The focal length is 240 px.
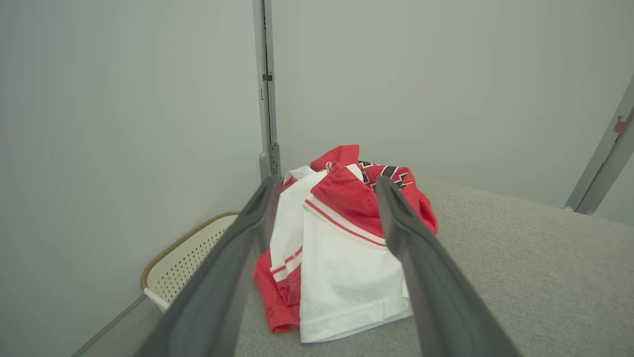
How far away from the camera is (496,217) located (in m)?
0.371

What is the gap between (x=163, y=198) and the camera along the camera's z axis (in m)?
0.538

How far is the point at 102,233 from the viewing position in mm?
435

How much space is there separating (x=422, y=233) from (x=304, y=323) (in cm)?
18.9

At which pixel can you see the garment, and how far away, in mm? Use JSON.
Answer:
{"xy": [342, 258], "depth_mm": 250}

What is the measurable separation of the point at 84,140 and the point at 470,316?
1.763 feet

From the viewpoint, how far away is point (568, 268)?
27.8 centimetres

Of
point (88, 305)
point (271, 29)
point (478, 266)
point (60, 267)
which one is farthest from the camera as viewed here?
point (271, 29)

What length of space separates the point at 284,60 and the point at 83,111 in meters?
0.593

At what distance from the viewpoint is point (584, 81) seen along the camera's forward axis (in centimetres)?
52.4

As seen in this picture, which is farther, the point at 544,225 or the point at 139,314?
the point at 139,314

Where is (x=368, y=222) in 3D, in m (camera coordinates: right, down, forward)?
(0.060, 0.061, 0.284)

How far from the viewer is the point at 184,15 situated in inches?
19.36

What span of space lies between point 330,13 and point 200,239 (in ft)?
2.430

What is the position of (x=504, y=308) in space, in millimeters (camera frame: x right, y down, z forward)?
(192, 141, 238)

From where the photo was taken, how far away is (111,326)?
1.565 ft

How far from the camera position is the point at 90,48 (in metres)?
0.360

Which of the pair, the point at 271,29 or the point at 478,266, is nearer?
the point at 478,266
